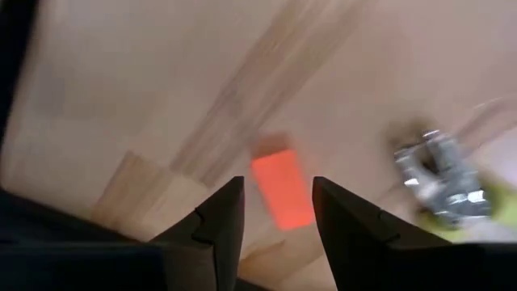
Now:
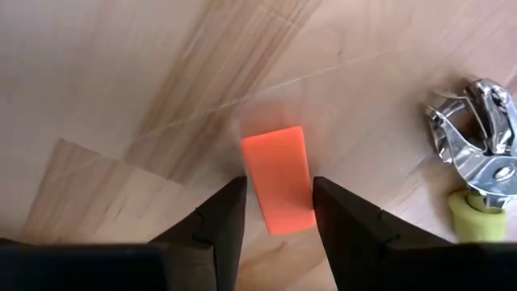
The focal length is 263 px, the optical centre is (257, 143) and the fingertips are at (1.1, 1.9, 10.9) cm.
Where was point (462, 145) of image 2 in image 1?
[421, 176]
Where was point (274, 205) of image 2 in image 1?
[278, 207]
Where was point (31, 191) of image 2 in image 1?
[103, 185]
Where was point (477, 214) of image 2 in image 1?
[439, 230]
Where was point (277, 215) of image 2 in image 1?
[283, 213]
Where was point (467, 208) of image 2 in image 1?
[431, 225]
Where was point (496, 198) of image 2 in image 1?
[450, 218]
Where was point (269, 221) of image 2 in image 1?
[274, 218]
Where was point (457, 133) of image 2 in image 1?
[416, 167]
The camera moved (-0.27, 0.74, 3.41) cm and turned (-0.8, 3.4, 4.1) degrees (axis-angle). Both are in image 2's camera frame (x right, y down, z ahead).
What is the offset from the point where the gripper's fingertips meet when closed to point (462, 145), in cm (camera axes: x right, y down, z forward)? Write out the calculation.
In image 1: (421, 176)
Lens distortion: small
Corrected for the turn = (421, 176) rotated by (0.8, -3.4, -4.1) degrees = (402, 160)
Disparity in x = 402 − 462 = -60 px
Pixels from centre = 402 − 257 = 145 px
Depth = (focal length × move right − pixels from centre × move ahead) / disparity = (263 × (-0.27) − 145 × 3.41) / (-60) = (-71.01 − 494.45) / (-60) = -565.46 / (-60) = 9.4 cm
Right of the camera = (x − centre x) × depth / focal length = (462 − 257) × 9.4 / 263 = 7.3 cm
Down from the camera = (y − centre y) × depth / focal length = (145 − 143) × 9.4 / 263 = 0.1 cm
Offset = (right, down, depth) − fingertips = (7.3, 0.1, 9.4) − (1.1, 1.9, 10.9) = (6.2, -1.8, -1.5) cm
Between the fingers? no
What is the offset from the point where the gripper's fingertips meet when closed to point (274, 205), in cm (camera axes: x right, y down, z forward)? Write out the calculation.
In image 1: (278, 207)
Lens distortion: small
Corrected for the turn = (278, 207) rotated by (0.8, -3.4, -4.1) degrees = (267, 202)
Disparity in x = 267 − 274 = -7 px, too small to triangulate
Estimated depth ≈ 9.8 cm
Right of the camera = (x − centre x) × depth / focal length = (274 − 257) × 9.8 / 263 = 0.6 cm
Down from the camera = (y − centre y) × depth / focal length = (205 − 143) × 9.8 / 263 = 2.3 cm
Offset = (right, down, depth) − fingertips = (0.6, 2.3, 9.8) − (1.1, 1.9, 10.9) = (-0.5, 0.4, -1.1) cm
Between the fingers? yes
